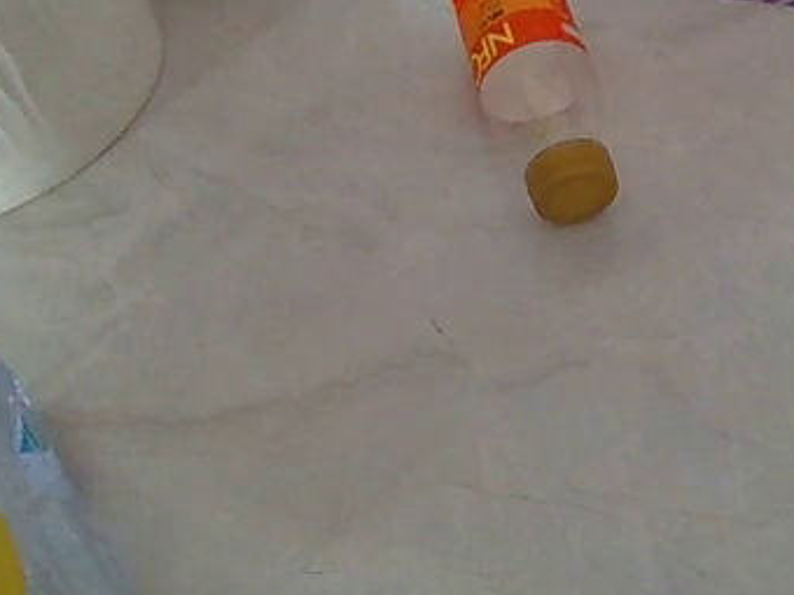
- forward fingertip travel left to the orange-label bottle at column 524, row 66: 35 cm
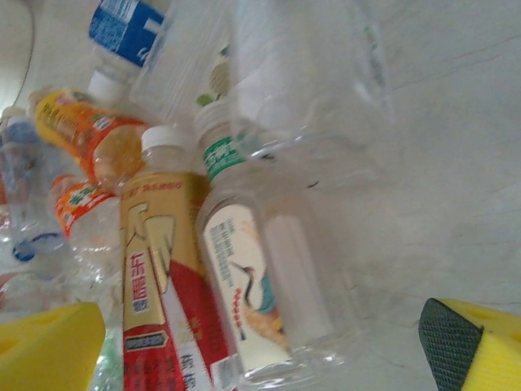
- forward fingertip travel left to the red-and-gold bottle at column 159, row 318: 6 cm
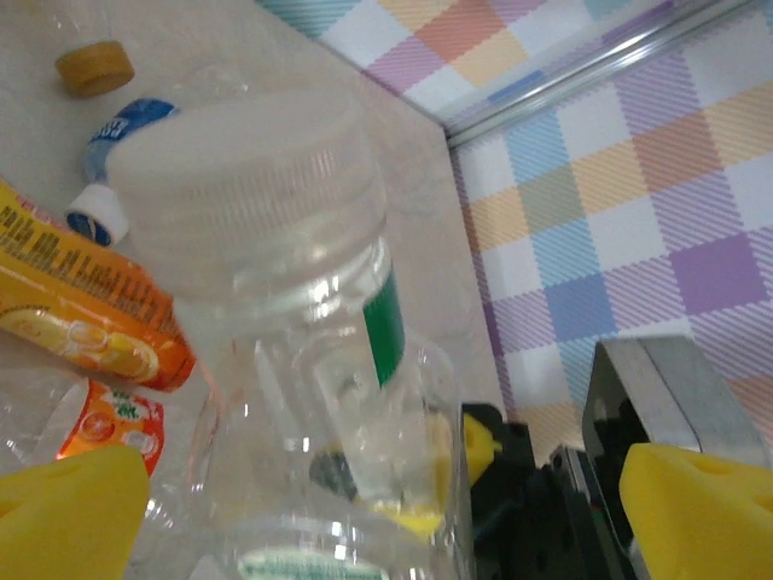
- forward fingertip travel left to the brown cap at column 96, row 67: 24 cm
